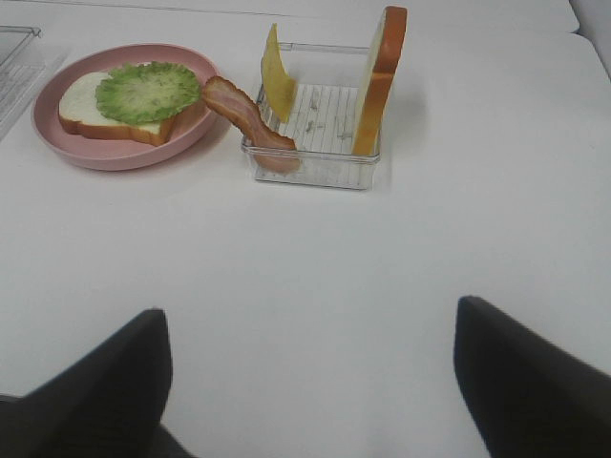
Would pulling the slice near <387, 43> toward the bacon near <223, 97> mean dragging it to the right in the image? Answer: no
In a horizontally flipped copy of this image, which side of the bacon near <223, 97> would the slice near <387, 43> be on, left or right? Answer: left
